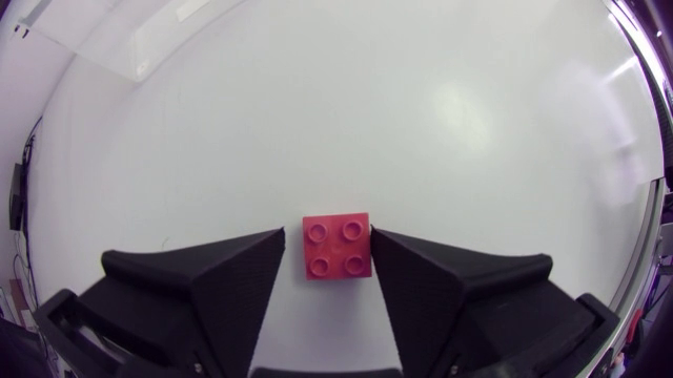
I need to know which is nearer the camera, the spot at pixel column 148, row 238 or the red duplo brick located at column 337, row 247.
The red duplo brick located at column 337, row 247, by the look of it.
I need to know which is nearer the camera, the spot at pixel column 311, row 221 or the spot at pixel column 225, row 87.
The spot at pixel column 311, row 221, by the look of it.
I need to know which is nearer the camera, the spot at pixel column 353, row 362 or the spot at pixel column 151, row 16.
The spot at pixel column 353, row 362, by the look of it.
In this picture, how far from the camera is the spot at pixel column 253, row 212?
Approximately 13.4cm.
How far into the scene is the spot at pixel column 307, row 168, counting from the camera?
It's 13.5cm away.
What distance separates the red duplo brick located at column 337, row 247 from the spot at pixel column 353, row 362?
Approximately 7.8cm.
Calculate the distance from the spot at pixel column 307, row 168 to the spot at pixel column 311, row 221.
I'd say 3.3cm.
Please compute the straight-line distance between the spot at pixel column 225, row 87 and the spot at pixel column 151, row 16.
That's roughly 22.6cm.
